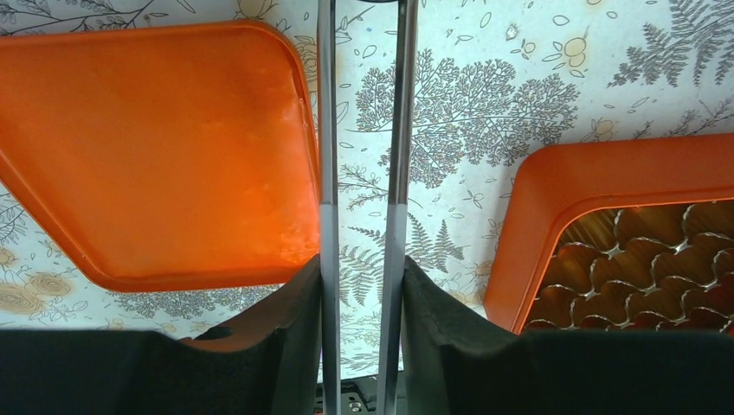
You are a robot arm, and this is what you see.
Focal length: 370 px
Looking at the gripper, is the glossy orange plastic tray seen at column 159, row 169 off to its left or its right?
Left
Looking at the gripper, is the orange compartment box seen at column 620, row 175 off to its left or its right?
Right
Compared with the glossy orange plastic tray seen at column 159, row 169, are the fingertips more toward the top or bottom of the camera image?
Bottom
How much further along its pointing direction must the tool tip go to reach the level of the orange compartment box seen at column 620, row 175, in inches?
Approx. 2.7 in
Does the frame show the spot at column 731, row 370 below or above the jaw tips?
Below
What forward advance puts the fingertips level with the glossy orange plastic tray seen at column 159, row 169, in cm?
Approx. 8.5 cm
